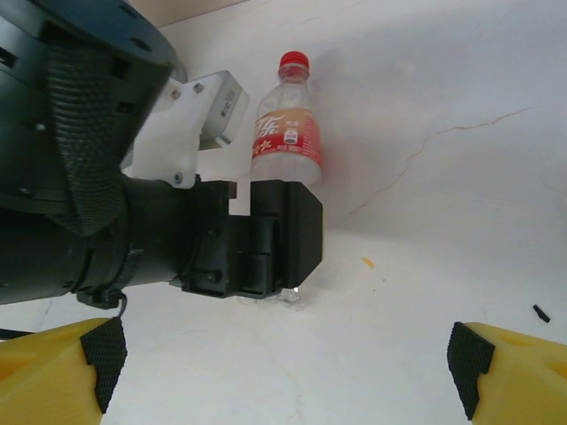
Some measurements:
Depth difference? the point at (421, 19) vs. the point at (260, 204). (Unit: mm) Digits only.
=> 141
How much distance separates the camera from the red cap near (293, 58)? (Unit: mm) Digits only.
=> 340
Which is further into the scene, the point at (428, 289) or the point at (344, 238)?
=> point at (344, 238)
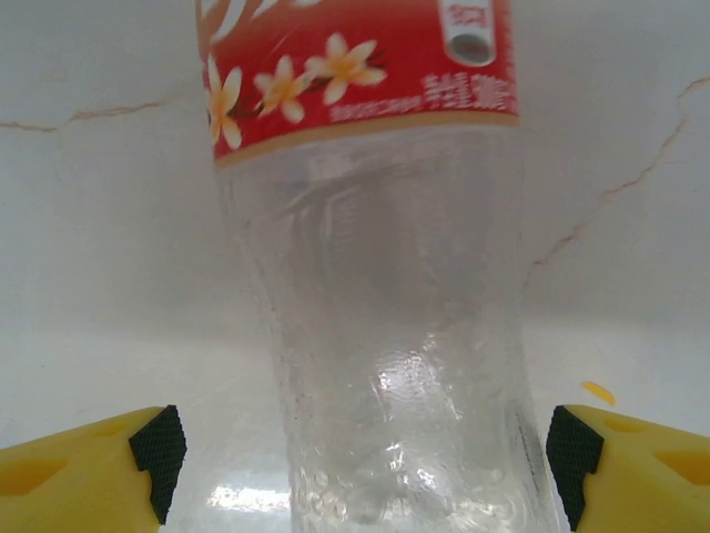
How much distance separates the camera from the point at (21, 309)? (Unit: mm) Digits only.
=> 126
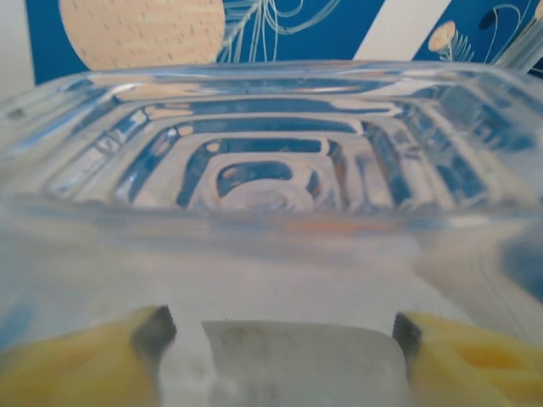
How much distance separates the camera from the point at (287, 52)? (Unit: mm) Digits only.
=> 466
